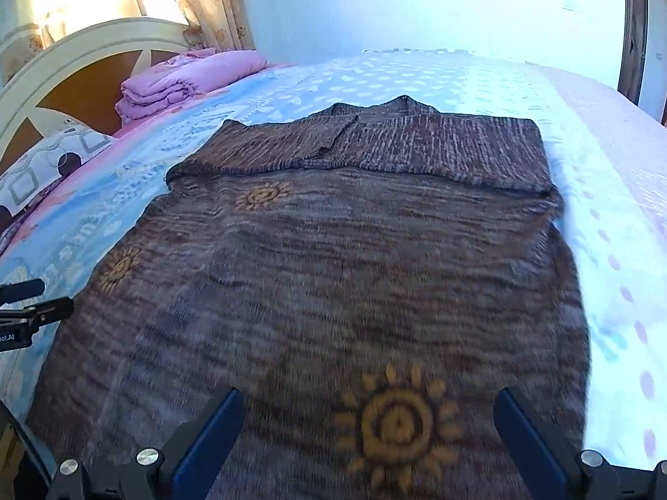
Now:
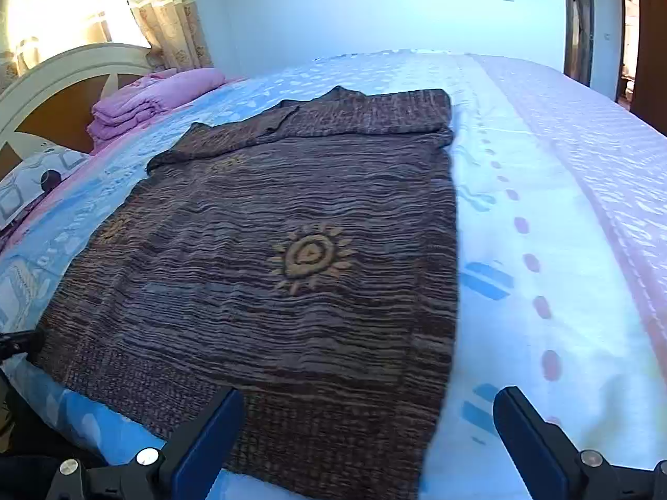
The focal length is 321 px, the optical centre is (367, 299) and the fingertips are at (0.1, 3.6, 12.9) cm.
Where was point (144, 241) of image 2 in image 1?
[153, 319]
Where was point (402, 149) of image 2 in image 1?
[507, 222]
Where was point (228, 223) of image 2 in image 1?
[270, 329]
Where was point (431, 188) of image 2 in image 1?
[560, 321]
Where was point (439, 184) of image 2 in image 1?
[570, 315]
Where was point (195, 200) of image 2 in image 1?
[221, 263]
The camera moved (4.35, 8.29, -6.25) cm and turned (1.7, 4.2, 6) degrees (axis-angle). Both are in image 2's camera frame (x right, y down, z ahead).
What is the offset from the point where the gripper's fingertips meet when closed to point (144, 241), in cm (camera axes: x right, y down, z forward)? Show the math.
Same point in image 1: (153, 319)
Lens distortion: too large to triangulate
Depth ≈ 22.3 cm
Right of the camera ≈ -19.0 cm
Down from the camera ≈ -5.0 cm
From the fingertips = (right, down, depth) − fingertips = (-19.0, -5.0, 22.3) − (0.1, 3.6, 12.9) = (-19.1, -8.6, 9.4) cm
If I closed now, would that point be between the fingertips? no
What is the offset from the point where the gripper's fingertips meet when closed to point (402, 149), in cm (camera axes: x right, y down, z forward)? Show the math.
Same point in image 1: (507, 222)
Lens distortion: too large to triangulate
Depth ≈ 27.3 cm
Right of the camera ≈ 3.3 cm
Down from the camera ≈ -13.9 cm
From the fingertips = (right, down, depth) − fingertips = (3.3, -13.9, 27.3) − (0.1, 3.6, 12.9) = (3.2, -17.5, 14.4) cm
If I closed now, would that point be between the fingertips? no
